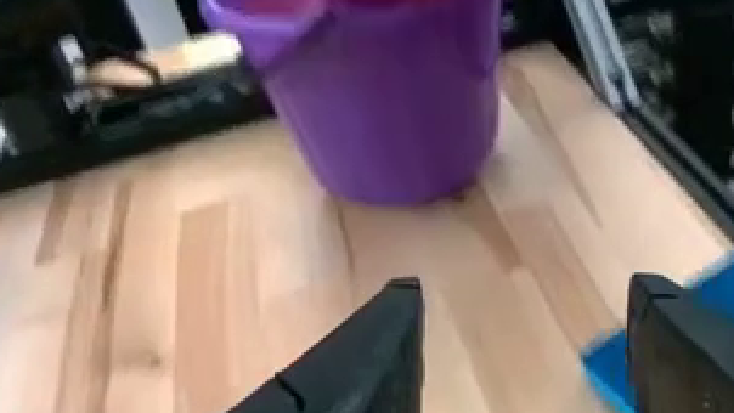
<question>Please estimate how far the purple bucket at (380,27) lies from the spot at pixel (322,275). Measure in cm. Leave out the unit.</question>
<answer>13.4</answer>
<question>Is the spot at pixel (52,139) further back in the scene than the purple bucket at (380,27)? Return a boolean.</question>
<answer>True</answer>
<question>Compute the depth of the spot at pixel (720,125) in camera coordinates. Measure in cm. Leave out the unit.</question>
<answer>62.3</answer>
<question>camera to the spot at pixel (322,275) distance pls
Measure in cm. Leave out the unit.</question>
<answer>42.1</answer>
